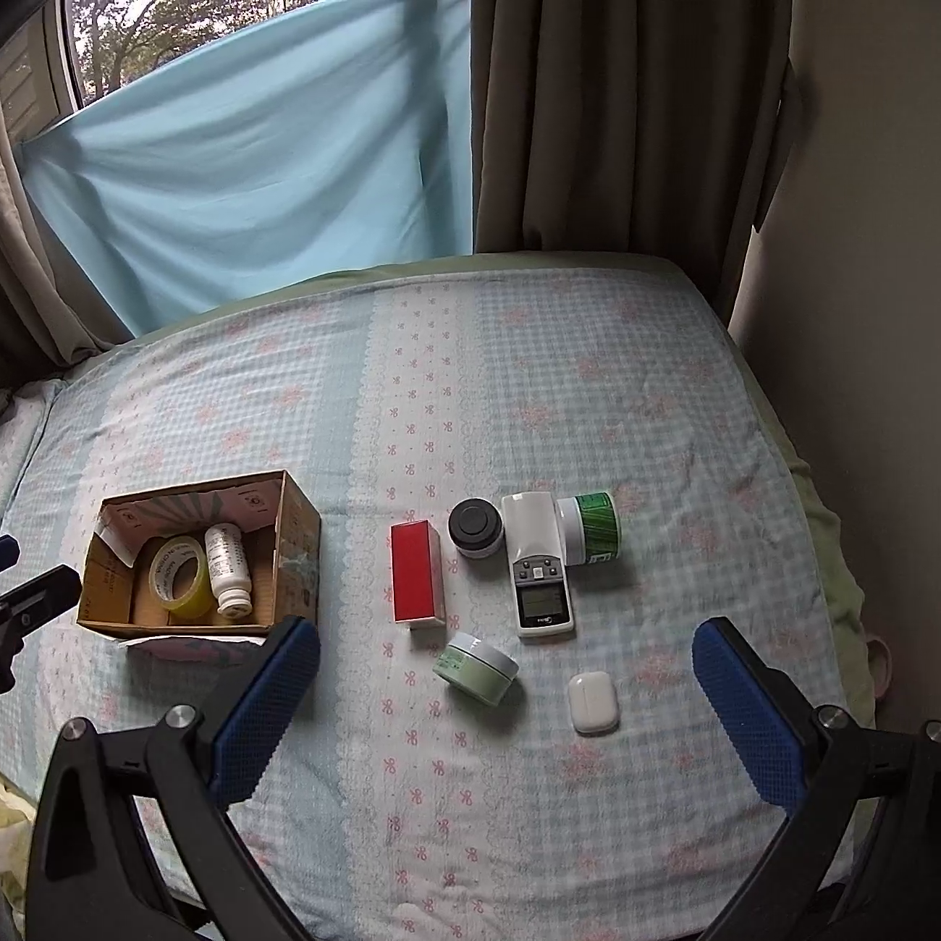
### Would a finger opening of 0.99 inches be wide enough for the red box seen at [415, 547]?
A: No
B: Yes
A

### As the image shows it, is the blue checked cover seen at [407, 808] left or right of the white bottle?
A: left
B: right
B

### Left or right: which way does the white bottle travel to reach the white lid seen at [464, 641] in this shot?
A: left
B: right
B

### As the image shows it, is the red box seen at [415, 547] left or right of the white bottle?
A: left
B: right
B

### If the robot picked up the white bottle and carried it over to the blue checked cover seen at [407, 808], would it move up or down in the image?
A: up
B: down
B

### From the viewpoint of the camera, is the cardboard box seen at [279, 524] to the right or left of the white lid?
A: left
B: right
A

